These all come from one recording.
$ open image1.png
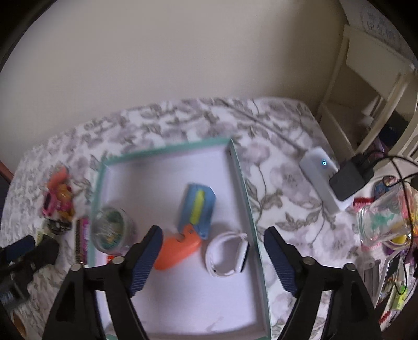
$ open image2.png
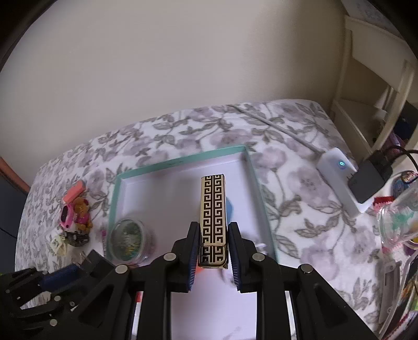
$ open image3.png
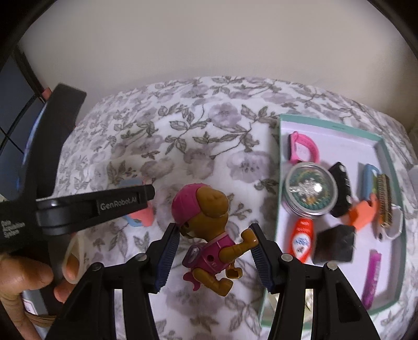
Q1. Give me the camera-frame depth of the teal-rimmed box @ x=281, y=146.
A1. About 8.4 inches from the camera.

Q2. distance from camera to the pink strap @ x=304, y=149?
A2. Somewhere near 8.7 inches.

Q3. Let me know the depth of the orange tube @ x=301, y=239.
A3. Depth: 5.9 inches.

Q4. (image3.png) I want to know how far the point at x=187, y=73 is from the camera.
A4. It's roughly 16.9 inches from the lens.

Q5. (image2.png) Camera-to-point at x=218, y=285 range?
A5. Around 6.8 inches.

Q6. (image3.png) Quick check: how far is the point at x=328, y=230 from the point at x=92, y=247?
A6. Roughly 14.1 inches in a straight line.

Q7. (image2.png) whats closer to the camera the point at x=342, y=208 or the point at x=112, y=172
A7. The point at x=342, y=208, I think.

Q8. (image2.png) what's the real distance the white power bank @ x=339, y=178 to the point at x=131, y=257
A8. About 12.5 inches.

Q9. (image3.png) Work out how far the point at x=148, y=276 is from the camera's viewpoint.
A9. I'd estimate 2.5 inches.

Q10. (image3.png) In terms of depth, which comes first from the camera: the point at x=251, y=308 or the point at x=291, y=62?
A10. The nearer one is the point at x=251, y=308.

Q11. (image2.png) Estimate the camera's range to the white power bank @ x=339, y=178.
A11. Maybe 7.3 inches.

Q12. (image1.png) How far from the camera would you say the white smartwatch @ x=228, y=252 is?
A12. Maybe 7.5 inches.

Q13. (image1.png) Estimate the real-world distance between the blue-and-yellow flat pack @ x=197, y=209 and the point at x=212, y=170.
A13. Just about 3.0 inches.

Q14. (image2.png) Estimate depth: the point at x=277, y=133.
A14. Around 11.2 inches.

